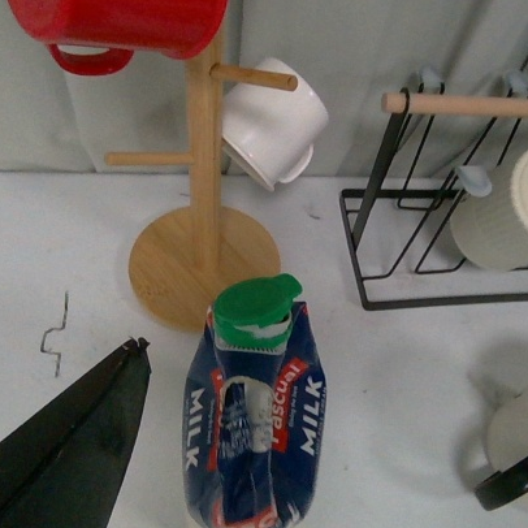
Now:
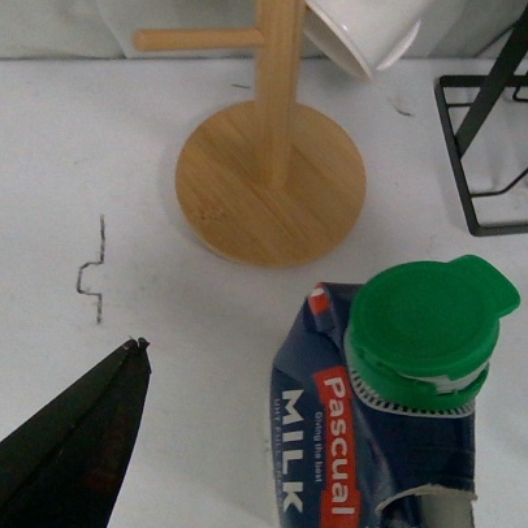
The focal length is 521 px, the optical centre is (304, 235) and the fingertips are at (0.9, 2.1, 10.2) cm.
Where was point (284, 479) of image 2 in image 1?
[187, 449]
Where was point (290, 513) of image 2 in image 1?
[190, 469]
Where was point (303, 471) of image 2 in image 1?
[200, 440]
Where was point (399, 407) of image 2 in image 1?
[236, 347]
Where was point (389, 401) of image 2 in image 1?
[230, 344]
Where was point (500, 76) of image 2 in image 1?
[372, 189]
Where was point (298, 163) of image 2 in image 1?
[227, 252]
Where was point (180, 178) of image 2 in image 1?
[132, 263]
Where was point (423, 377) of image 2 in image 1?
[245, 327]
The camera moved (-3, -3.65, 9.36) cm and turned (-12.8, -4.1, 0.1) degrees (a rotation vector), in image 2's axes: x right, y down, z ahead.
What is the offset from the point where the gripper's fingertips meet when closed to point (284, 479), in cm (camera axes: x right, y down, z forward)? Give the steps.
Match in image 1: (187, 449)
Lens distortion: small
Without the rotation = (187, 449) rotated by (12.8, 4.1, -0.1) degrees = (232, 321)
Parallax in y = 321 − 479 = -158 px
Pixels from centre = 321 − 235 = 86 px
Depth = (focal length × move down − pixels from centre × move ahead) / parallax = (521 × (-3.65) − 86 × 9.36) / (-158) = (-1901.65 − 804.96) / (-158) = -2706.61 / (-158) = 17.1 cm
Right of the camera = (x − centre x) × depth / focal length = (284 − 304) × 17.1 / 521 = -0.7 cm
Down from the camera = (y − centre y) × depth / focal length = (479 − 235) × 17.1 / 521 = 8.0 cm
From the fingertips = (right, down, depth) − fingertips = (-0.7, 8.0, 17.1) − (0.9, 2.1, 10.2) = (-1.6, 5.9, 6.9) cm
Is that point where the fingertips would close? no
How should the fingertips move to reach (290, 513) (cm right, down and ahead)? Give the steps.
Match in image 1: (190, 469)
Lens distortion: small
Without the rotation = (190, 469) rotated by (12.8, 4.1, -0.1) degrees = (235, 338)
Parallax in y = 338 − 513 = -175 px
Pixels from centre = 338 − 235 = 103 px
Depth = (focal length × move down − pixels from centre × move ahead) / parallax = (521 × (-3.65) − 103 × 9.36) / (-175) = (-1901.65 − 964.08) / (-175) = -2865.73 / (-175) = 16.4 cm
Right of the camera = (x − centre x) × depth / focal length = (290 − 304) × 16.4 / 521 = -0.4 cm
Down from the camera = (y − centre y) × depth / focal length = (513 − 235) × 16.4 / 521 = 8.8 cm
From the fingertips = (right, down, depth) − fingertips = (-0.4, 8.8, 16.4) − (0.9, 2.1, 10.2) = (-1.3, 6.7, 6.2) cm
Is that point where the fingertips would close? no
